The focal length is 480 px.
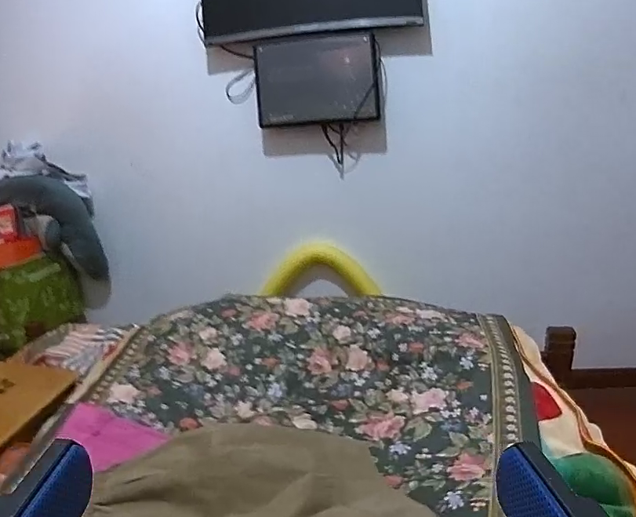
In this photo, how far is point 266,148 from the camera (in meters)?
1.625

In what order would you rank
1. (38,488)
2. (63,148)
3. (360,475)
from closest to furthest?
1. (38,488)
2. (360,475)
3. (63,148)

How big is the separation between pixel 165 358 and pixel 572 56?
1.519 metres

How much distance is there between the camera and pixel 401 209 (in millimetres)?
1595

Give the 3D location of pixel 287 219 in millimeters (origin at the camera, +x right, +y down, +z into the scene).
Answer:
(-104, -136, 1671)

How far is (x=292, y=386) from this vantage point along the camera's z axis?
780mm

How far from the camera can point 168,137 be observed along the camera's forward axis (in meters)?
1.673

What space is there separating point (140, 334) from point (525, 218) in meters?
1.247

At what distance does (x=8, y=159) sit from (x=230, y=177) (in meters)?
0.924

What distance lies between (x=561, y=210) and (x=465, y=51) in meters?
0.611

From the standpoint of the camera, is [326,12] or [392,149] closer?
[326,12]

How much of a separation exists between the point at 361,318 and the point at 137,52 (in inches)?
53.78

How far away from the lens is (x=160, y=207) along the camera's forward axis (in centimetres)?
174.2

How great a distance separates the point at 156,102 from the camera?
1648 mm

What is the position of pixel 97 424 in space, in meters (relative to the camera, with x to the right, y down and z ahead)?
(-0.332, 0.244, 0.647)

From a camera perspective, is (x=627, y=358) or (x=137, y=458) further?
(x=627, y=358)

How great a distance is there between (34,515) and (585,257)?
68.87 inches

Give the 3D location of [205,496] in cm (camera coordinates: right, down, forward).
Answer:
(-10.8, 22.8, 42.0)

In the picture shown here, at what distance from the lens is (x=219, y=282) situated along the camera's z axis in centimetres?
176.9

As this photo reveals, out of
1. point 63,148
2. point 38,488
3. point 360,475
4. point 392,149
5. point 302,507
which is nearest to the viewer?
point 38,488

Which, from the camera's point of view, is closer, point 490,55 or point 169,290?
point 490,55

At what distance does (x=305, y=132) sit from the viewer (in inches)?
62.55

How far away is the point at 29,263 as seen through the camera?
5.045 ft
